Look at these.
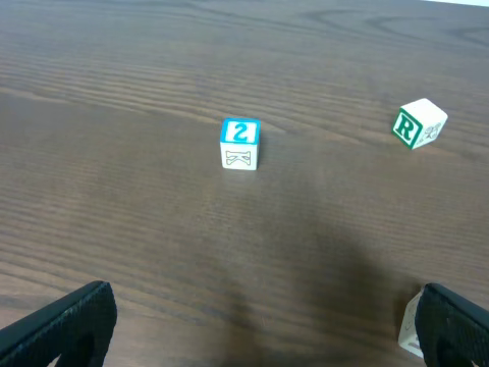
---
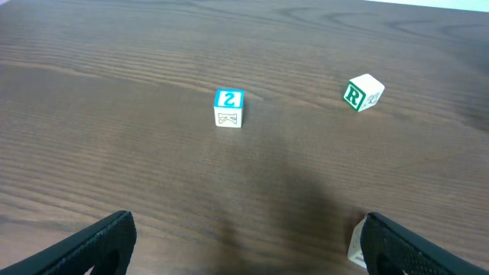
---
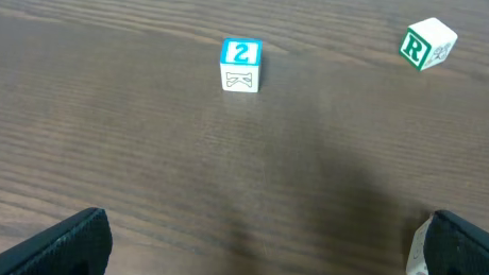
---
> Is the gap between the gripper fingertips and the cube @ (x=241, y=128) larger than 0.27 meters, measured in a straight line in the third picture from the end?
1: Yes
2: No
2
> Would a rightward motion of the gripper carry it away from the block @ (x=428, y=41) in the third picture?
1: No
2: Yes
1
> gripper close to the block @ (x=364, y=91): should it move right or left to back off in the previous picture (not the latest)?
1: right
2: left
2
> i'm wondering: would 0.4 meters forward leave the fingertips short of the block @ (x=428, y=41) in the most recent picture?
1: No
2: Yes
1
